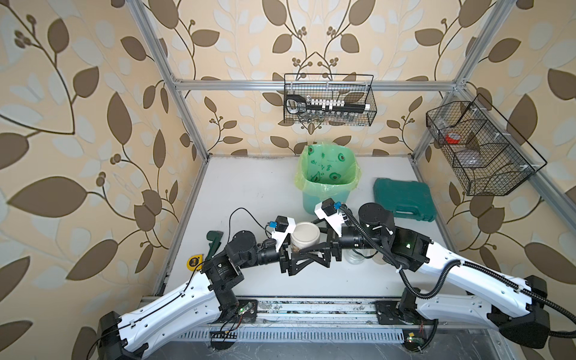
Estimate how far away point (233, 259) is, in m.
0.510
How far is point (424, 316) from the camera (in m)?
0.617
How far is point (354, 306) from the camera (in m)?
0.766
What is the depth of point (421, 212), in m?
0.940
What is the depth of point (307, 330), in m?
0.721
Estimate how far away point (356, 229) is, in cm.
54.3
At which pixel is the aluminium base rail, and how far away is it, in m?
(252, 311), 0.747 m
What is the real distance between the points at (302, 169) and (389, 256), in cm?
43.9
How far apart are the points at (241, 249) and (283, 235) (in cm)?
10.4
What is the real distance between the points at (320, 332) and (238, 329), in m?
0.271
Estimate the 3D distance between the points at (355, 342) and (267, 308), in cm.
30.3
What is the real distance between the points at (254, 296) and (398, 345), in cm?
48.8
